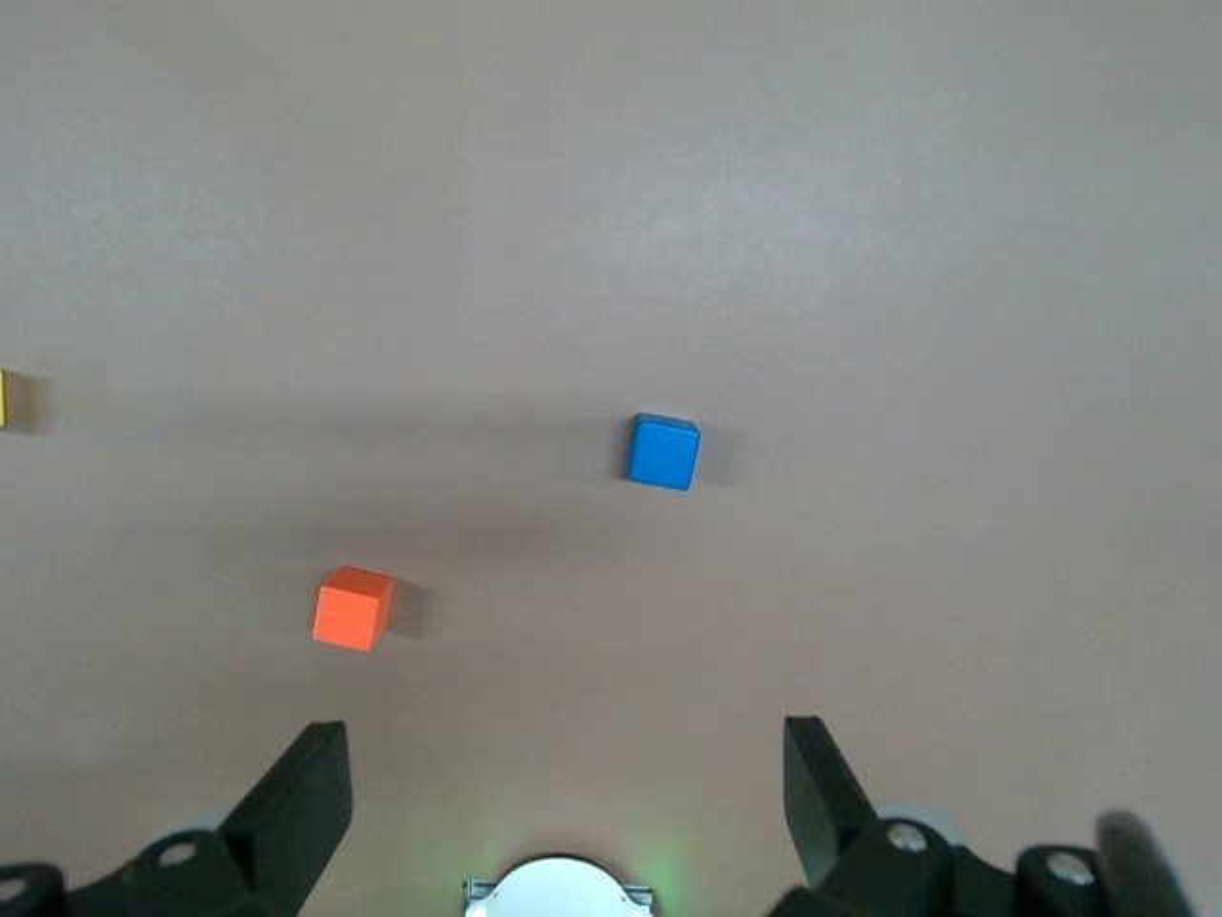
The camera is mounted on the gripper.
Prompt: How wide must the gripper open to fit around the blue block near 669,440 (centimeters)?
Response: Best guess: 4.8 centimeters.

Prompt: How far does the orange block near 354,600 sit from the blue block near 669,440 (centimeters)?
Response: 29.3 centimeters or so.

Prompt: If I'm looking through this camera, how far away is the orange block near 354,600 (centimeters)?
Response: The orange block near 354,600 sits about 61.4 centimeters away.

